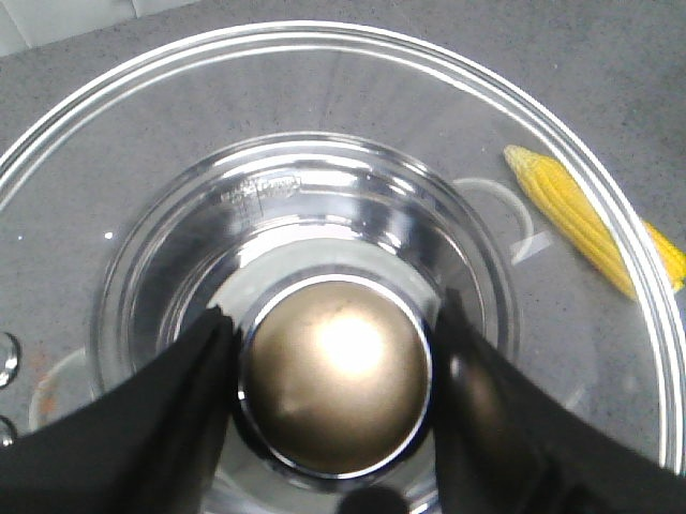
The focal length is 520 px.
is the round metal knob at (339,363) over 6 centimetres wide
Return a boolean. False
